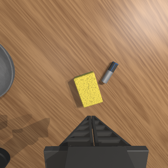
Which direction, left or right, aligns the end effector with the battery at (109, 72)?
right
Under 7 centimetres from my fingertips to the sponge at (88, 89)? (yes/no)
no
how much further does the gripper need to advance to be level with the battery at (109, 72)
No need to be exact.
about 15 centimetres
